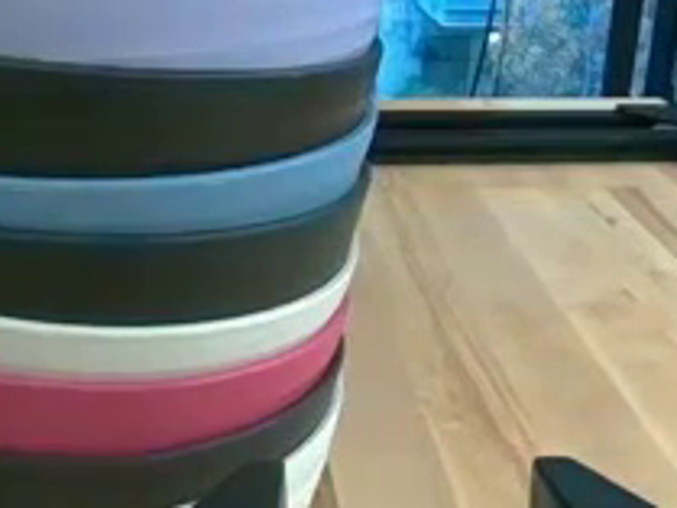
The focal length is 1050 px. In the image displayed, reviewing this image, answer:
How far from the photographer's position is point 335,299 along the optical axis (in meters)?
0.268

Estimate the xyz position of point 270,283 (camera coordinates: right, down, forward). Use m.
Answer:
(-0.016, 0.007, 0.241)

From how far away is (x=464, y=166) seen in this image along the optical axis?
745mm

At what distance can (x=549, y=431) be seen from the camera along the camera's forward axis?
1.383 feet

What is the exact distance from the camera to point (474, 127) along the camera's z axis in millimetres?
808

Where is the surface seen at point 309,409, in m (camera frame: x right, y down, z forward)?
(-0.008, 0.040, 0.269)

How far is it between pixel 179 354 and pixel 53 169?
0.049 metres

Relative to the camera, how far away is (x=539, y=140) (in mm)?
776

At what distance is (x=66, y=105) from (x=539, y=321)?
356mm

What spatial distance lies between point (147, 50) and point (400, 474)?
23.7 centimetres

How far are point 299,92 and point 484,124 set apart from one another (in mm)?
600

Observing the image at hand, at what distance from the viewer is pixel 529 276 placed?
1.878 feet

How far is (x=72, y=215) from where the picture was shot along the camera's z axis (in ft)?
0.693

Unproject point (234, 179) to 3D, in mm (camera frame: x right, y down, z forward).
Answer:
(-22, -15, 223)

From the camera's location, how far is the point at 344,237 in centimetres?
26.6

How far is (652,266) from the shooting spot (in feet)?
1.940

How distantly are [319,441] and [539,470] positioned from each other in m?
0.182

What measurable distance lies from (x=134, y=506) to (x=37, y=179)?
0.080 m

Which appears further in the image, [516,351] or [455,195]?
[455,195]
